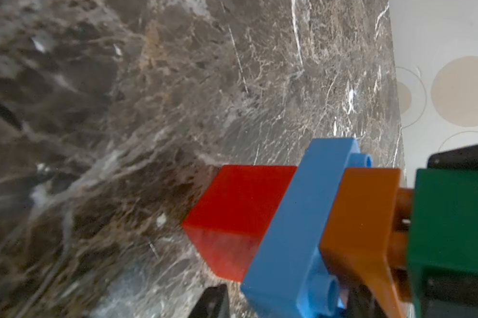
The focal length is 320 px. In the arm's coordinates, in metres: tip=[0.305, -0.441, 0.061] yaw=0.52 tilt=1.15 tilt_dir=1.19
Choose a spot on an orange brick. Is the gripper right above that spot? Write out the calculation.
Orange brick: at (365, 226)
Where the gripper would land: (284, 302)
Gap right in the image ~ 0.007 m
Gap up in the image ~ 0.021 m
Image right, in the arm's axes = (cos(yaw), sin(yaw)) = (cos(0.52), sin(0.52)) = (0.868, 0.497)
Image up, in the arm's axes = (-sin(yaw), cos(yaw)) = (-0.497, 0.868)
Move = gap right * image right + gap up * image up = 0.007 * (0.868, 0.497) + 0.021 * (-0.497, 0.868) = (-0.004, 0.022) m
New position = tip + move = (0.305, -0.441) + (-0.004, 0.022) = (0.301, -0.419) m
Distance to move = sqrt((-0.004)**2 + 0.022**2) = 0.022 m
Lined up (within 0.02 m)? 0.022 >= 0.02, so no
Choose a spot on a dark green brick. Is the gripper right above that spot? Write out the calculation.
Dark green brick: at (451, 226)
Where the gripper would land: (284, 302)
Gap right in the image ~ 0.008 m
Gap up in the image ~ 0.023 m
Image right, in the arm's axes = (cos(yaw), sin(yaw)) = (cos(0.52), sin(0.52)) = (0.868, 0.497)
Image up, in the arm's axes = (-sin(yaw), cos(yaw)) = (-0.497, 0.868)
Move = gap right * image right + gap up * image up = 0.008 * (0.868, 0.497) + 0.023 * (-0.497, 0.868) = (-0.004, 0.024) m
New position = tip + move = (0.305, -0.441) + (-0.004, 0.024) = (0.301, -0.417) m
Distance to move = sqrt((-0.004)**2 + 0.024**2) = 0.024 m
Lined up (within 0.02 m)? 0.024 >= 0.02, so no
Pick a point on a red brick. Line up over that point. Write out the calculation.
Red brick: at (237, 216)
Where the gripper would land: (284, 302)
Gap right in the image ~ 0.008 m (measured parallel to the ground, though from here the point appears left of the landing spot)
Gap up in the image ~ 0.021 m
Image right, in the arm's axes = (cos(yaw), sin(yaw)) = (cos(0.52), sin(0.52)) = (0.868, 0.497)
Image up, in the arm's axes = (-sin(yaw), cos(yaw)) = (-0.497, 0.868)
Move = gap right * image right + gap up * image up = 0.008 * (0.868, 0.497) + 0.021 * (-0.497, 0.868) = (-0.003, 0.022) m
New position = tip + move = (0.305, -0.441) + (-0.003, 0.022) = (0.302, -0.419) m
Distance to move = sqrt((-0.003)**2 + 0.022**2) = 0.022 m
Lined up before the move (within 0.02 m)? 0.022 >= 0.02, so no
